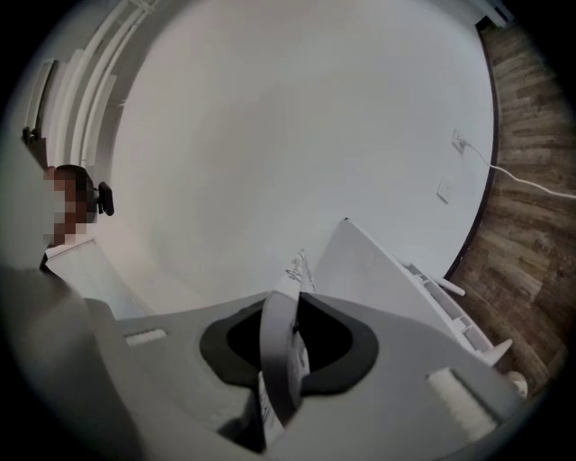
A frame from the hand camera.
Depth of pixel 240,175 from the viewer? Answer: 441 mm
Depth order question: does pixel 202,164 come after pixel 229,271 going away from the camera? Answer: No
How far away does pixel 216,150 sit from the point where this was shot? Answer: 424 mm
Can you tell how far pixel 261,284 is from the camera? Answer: 581 mm
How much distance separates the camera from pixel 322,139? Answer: 373 mm
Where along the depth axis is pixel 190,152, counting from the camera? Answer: 436 mm
